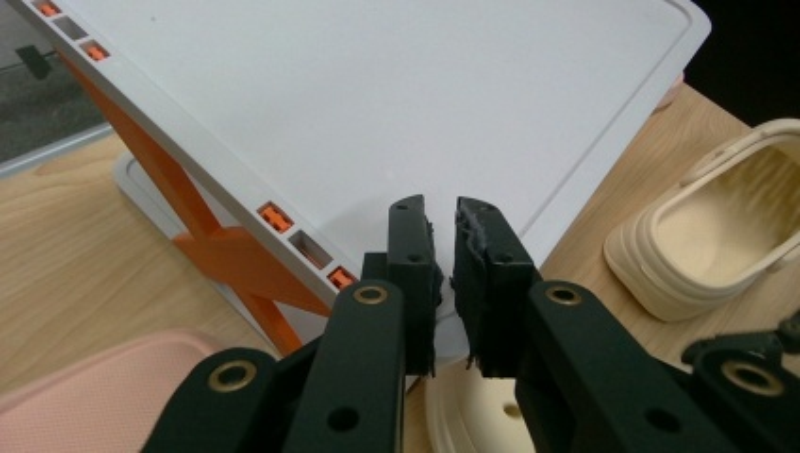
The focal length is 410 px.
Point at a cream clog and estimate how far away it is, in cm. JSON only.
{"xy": [712, 236], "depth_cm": 33.5}
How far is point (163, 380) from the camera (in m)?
0.228
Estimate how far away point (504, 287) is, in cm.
8.0
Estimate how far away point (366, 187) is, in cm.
12.5
